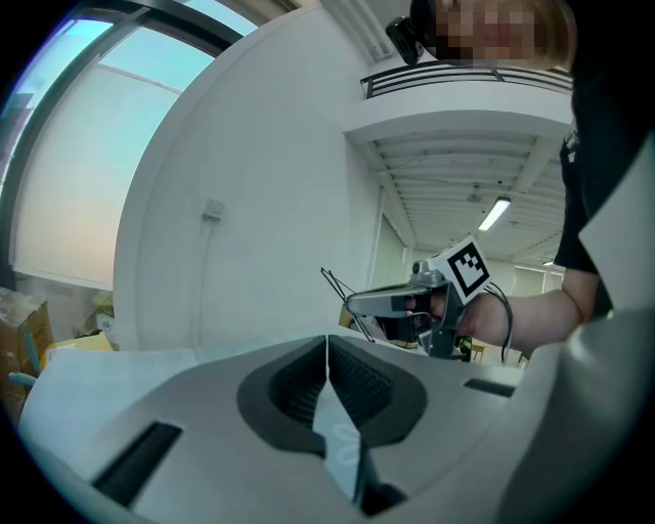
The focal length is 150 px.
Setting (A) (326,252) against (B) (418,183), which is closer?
(A) (326,252)

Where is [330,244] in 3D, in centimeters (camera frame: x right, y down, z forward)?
(2.2, -14.2, 129.7)

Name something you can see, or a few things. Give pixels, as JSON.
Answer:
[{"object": "glasses", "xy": [332, 282]}]

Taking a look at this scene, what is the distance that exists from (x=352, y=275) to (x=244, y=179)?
1.421 m

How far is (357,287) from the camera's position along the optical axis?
6.287 ft

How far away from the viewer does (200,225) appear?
531mm

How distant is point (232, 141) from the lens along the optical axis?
1.804 ft

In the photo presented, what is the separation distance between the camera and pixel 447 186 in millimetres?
1860

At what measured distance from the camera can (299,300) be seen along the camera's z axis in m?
1.093

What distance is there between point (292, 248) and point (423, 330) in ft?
2.888

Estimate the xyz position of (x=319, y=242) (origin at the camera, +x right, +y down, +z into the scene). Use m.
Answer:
(-0.059, -0.146, 1.188)

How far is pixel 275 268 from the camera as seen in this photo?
891mm

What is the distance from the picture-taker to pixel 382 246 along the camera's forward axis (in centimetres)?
273.6

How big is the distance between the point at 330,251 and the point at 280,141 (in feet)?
2.894

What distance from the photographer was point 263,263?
2.680ft

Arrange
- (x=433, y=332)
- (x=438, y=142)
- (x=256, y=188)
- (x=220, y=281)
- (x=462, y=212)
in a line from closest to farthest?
(x=433, y=332), (x=220, y=281), (x=256, y=188), (x=438, y=142), (x=462, y=212)

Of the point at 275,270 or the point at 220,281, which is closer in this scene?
the point at 220,281

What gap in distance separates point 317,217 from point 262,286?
2.045 feet
